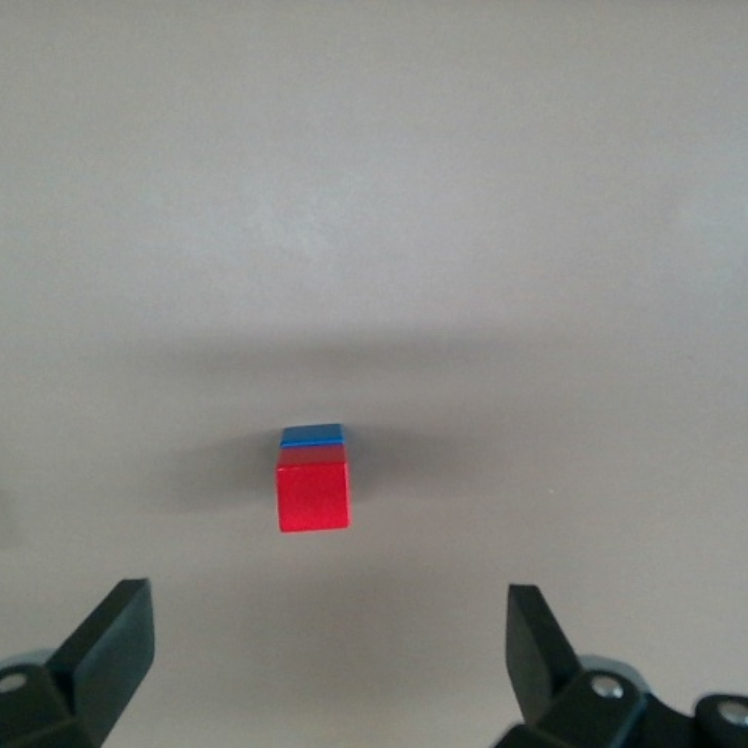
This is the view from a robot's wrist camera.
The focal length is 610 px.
### check: width of the red block at [314, 482] < 10 cm?
[A] No [B] Yes
B

### Depth to the blue block at [320, 435], please.
[A] 68.7 cm [B] 33.4 cm [C] 47.9 cm
C

### So how far is the blue block at [320, 435] from the red block at [314, 482]?
[A] 3.5 cm [B] 6.9 cm
B

### Estimate the distance from the camera to the red block at [314, 482].
[A] 301.1 cm [B] 155.5 cm [C] 80.3 cm [D] 41.4 cm
D

